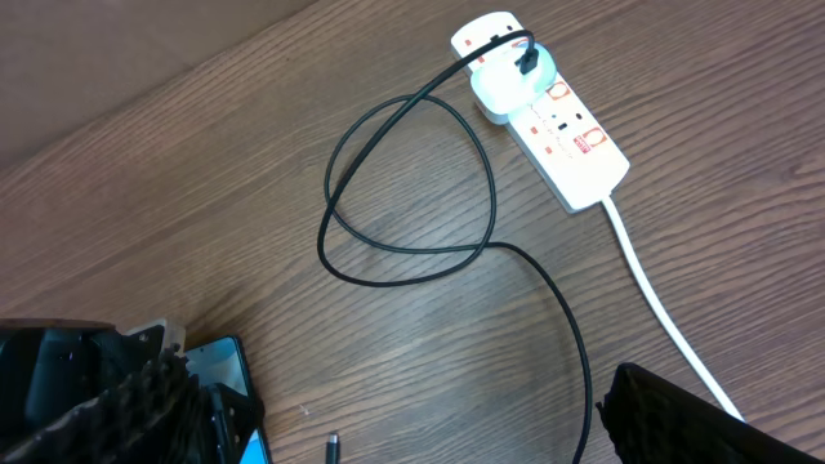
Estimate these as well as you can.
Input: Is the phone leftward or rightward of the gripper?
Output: Hmm, left.
